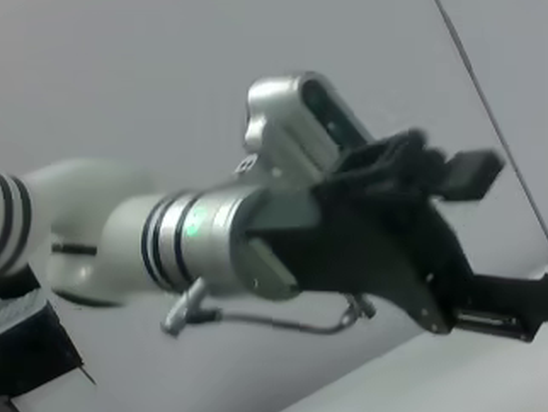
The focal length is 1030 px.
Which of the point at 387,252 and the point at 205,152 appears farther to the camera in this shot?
the point at 205,152

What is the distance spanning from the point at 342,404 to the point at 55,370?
1086 millimetres

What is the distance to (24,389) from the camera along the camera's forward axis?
178.9 centimetres

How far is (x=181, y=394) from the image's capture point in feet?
2.890

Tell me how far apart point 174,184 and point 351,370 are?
0.221 meters

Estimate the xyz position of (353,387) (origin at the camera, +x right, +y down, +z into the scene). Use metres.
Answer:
(0.064, 0.147, 0.835)

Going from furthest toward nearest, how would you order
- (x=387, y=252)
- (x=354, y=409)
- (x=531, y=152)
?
(x=531, y=152)
(x=354, y=409)
(x=387, y=252)

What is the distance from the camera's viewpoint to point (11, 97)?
0.842 meters

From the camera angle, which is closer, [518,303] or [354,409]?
[518,303]

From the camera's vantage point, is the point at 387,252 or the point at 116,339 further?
the point at 116,339

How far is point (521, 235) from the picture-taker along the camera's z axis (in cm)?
90.7

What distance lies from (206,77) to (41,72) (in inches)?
5.31

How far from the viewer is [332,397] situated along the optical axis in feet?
2.736

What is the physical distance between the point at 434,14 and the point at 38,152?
0.352 m

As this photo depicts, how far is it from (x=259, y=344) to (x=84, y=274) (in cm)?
33.1

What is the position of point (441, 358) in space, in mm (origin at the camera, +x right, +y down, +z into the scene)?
(129, 118, 797)

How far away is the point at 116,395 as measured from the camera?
87.9cm

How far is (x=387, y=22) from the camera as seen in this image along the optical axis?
0.877m

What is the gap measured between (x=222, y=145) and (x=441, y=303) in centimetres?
38.8

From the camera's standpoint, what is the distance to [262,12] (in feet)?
2.827

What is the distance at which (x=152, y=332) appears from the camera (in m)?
0.874

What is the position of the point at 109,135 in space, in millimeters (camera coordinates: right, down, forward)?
(-136, -59, 854)

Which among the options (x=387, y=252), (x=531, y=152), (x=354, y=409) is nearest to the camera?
(x=387, y=252)
